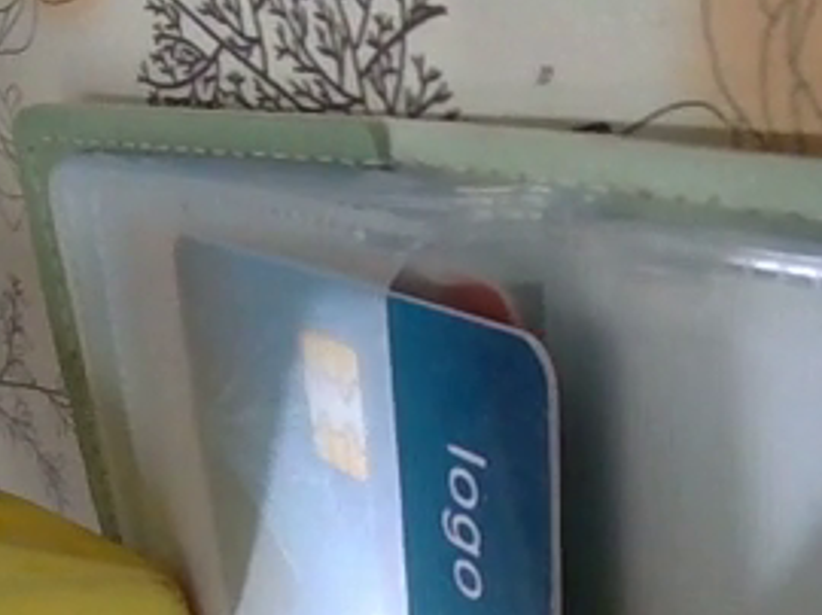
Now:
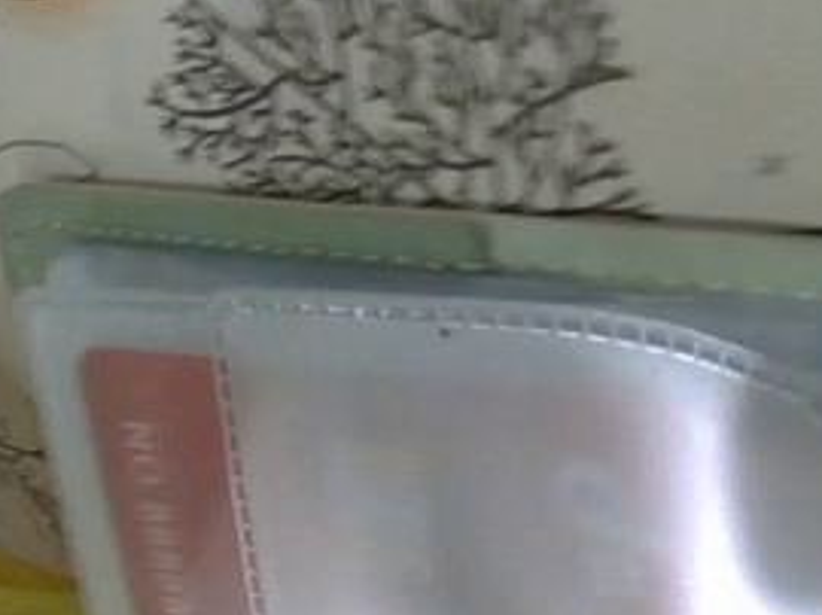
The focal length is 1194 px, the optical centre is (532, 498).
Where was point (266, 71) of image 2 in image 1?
[211, 43]
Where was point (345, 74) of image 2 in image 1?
[261, 38]
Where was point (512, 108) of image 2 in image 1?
[371, 50]
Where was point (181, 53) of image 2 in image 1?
[156, 35]
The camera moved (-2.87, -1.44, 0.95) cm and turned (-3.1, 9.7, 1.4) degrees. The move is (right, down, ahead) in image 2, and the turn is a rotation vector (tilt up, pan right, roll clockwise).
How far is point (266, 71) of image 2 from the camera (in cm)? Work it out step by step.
Same point in image 1: (211, 43)
Lens distortion: small
Corrected for the turn = (211, 43) rotated by (3.1, -9.7, -1.4) degrees = (-42, -54)
Disparity in x = -42 − 266 = -308 px
Pixels from centre = -42 − 532 = -574 px
Depth = (focal length × move right − pixels from centre × move ahead) ÷ disparity = (1194 × (-2.87) − (-574) × 0.95) ÷ (-308) = (-3426.78 − (-545.3)) ÷ (-308) = -2881.48 ÷ (-308) = 9.4 cm
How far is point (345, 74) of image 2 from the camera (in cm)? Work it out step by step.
Same point in image 1: (261, 38)
Lens distortion: small
Corrected for the turn = (261, 38) rotated by (3.1, -9.7, -1.4) degrees = (15, -57)
Disparity in x = 15 − 345 = -330 px
Pixels from centre = 15 − 532 = -517 px
Depth = (focal length × move right − pixels from centre × move ahead) ÷ disparity = (1194 × (-2.87) − (-517) × 0.95) ÷ (-330) = (-3426.78 − (-491.15)) ÷ (-330) = -2935.63 ÷ (-330) = 8.9 cm
